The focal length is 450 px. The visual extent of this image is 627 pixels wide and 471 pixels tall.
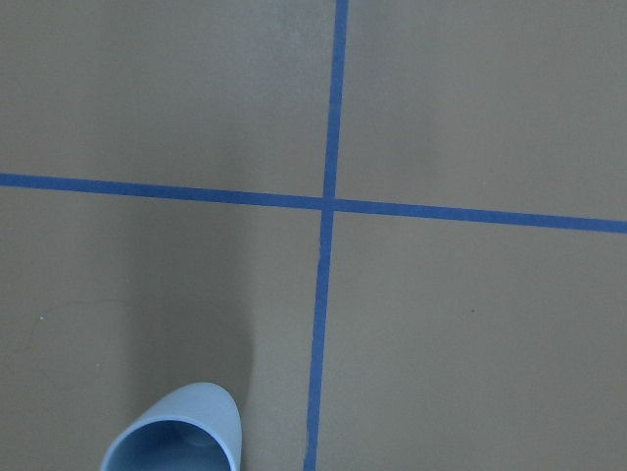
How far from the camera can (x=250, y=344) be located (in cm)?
36.9

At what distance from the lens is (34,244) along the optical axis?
363 millimetres

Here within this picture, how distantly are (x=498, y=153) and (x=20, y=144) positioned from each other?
1.286 ft

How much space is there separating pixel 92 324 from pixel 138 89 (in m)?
0.194

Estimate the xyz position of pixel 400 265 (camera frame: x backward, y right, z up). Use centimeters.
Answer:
(-37.5, 7.2, -2.6)

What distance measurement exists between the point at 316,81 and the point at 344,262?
0.151 m

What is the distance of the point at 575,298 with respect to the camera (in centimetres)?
38.0

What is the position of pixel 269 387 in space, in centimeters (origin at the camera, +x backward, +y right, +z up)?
(-37.0, -3.6, -12.5)

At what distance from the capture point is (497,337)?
0.377 m

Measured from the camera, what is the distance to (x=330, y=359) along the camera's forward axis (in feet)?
1.220

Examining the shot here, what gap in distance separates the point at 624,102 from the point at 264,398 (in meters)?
0.392

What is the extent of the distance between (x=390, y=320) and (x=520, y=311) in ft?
0.361

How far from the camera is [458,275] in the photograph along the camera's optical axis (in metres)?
0.376

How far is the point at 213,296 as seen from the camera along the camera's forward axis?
369mm

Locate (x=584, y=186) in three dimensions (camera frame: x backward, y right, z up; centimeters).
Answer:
(-38.0, 22.8, 4.0)

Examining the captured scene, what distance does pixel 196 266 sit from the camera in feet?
1.209

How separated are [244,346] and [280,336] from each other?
31mm

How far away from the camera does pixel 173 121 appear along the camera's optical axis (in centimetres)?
36.9
